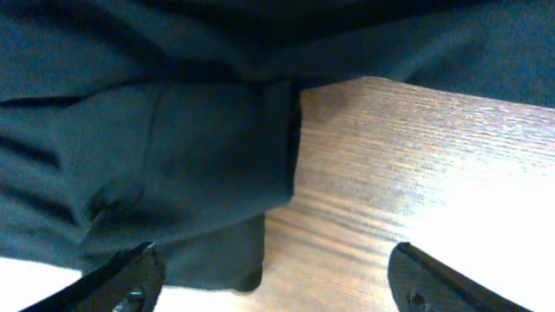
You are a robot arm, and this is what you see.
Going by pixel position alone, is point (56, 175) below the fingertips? No.
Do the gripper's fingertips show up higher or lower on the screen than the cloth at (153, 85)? The gripper's fingertips are lower in the camera image.
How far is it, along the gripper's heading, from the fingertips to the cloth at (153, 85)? I'd say 0.076m.
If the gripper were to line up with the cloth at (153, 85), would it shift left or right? Left!
